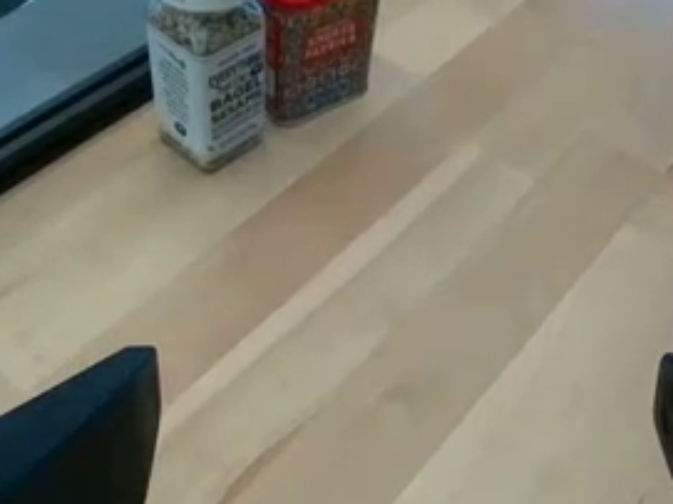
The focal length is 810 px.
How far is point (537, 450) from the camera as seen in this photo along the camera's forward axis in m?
0.331

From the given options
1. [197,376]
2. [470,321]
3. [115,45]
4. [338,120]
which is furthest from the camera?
[115,45]

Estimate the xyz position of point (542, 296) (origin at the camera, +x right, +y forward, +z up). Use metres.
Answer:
(0.097, 0.381, -0.021)

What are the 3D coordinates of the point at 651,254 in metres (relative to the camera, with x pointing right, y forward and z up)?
(0.157, 0.404, -0.001)

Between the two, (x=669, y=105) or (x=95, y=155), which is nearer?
(x=95, y=155)

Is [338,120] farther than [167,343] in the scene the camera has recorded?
Yes

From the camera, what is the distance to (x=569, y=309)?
379 millimetres

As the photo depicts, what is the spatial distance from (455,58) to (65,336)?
0.285 metres

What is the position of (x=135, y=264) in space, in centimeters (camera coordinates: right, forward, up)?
(-9.4, 37.4, -0.6)

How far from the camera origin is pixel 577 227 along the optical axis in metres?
0.411

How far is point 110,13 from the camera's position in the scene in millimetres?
1911

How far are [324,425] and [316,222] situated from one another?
0.110 meters

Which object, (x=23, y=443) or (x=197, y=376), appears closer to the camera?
(x=23, y=443)

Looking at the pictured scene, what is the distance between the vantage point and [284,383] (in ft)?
1.119

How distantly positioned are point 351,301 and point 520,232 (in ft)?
0.321

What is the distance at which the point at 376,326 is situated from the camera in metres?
0.363

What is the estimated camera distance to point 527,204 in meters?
0.419

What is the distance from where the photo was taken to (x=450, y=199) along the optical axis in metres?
0.415

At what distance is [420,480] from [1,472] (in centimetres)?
26.7

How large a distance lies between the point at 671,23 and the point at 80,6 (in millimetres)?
1685

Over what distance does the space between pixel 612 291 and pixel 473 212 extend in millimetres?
77

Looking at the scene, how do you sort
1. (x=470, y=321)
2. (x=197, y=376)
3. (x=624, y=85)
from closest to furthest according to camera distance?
(x=197, y=376) < (x=470, y=321) < (x=624, y=85)

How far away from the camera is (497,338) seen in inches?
14.33
